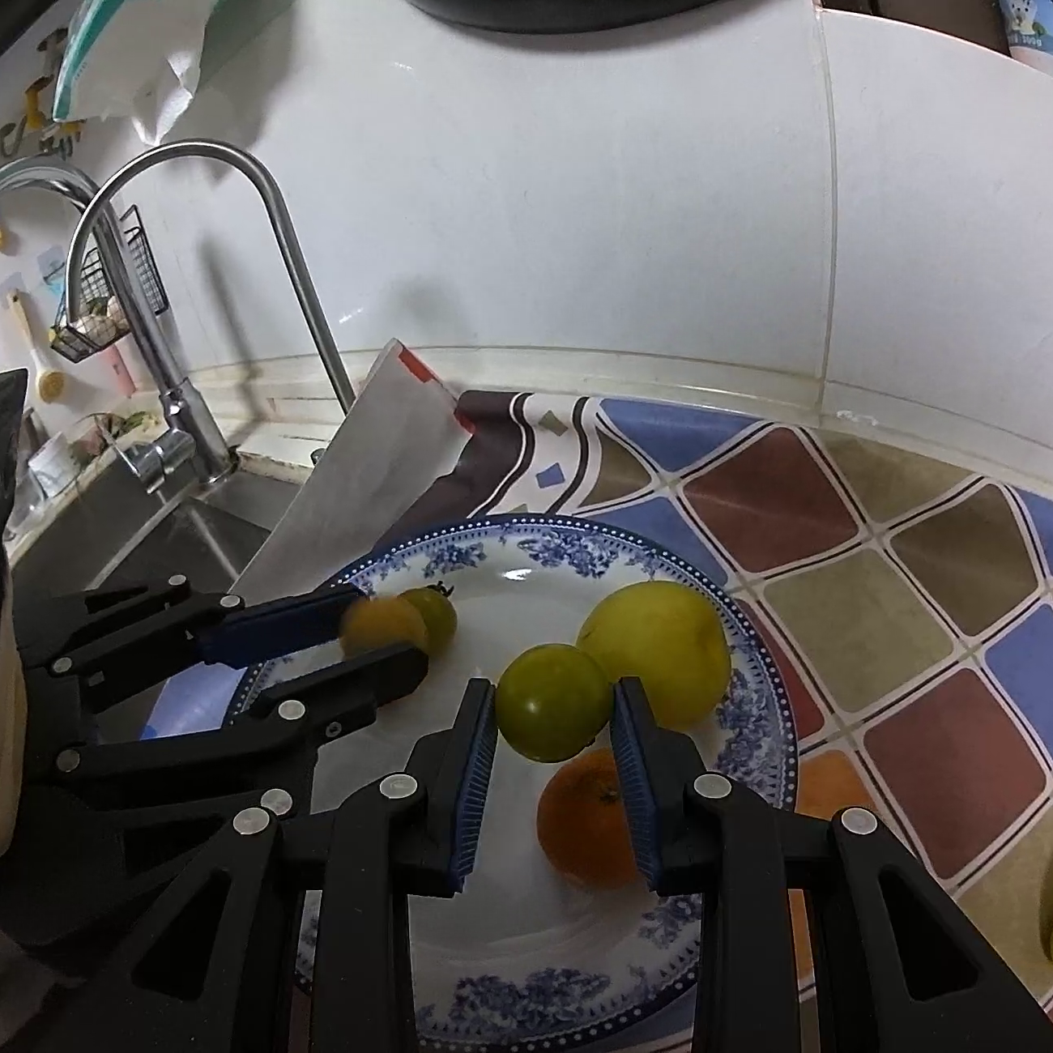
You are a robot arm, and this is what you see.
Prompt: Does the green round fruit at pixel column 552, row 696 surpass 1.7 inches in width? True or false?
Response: False

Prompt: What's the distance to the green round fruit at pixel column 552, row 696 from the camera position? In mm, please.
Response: About 109 millimeters

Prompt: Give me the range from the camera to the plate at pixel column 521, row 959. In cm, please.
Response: About 10.9 centimeters

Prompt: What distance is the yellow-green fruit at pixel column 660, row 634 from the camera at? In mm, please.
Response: About 139 millimeters

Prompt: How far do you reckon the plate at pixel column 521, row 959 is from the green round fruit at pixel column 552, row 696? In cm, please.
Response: About 8.5 centimeters

